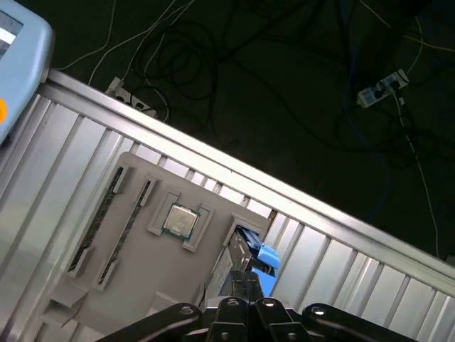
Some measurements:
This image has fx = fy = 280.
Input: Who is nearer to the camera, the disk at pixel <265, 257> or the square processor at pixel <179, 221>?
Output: the disk
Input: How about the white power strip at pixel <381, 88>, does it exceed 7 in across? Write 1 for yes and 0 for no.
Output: 0
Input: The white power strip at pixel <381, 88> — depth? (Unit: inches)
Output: about 47.5 in
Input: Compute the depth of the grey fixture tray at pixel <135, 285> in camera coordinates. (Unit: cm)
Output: about 35.2 cm
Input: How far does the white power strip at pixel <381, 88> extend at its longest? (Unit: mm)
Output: about 245 mm
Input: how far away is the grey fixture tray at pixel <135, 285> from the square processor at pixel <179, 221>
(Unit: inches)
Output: about 4.0 in
